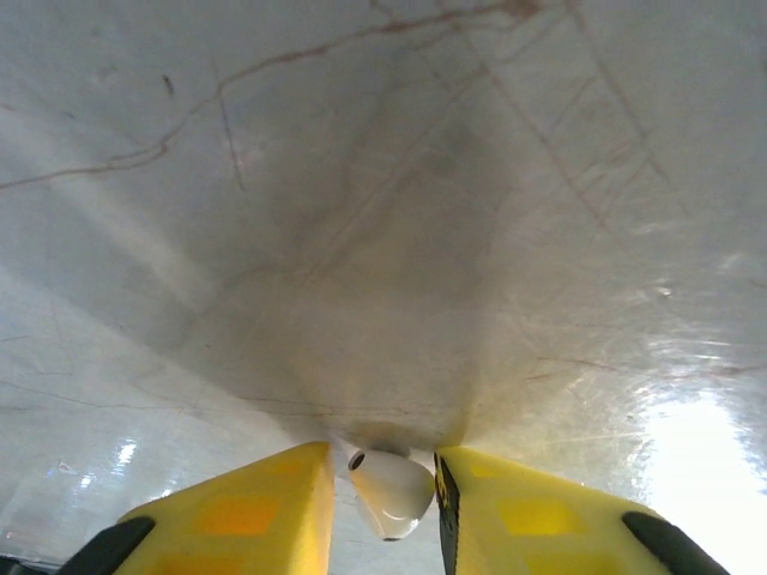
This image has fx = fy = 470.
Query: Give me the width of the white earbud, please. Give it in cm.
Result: 1.4 cm.
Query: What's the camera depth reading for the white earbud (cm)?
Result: 8.4 cm.
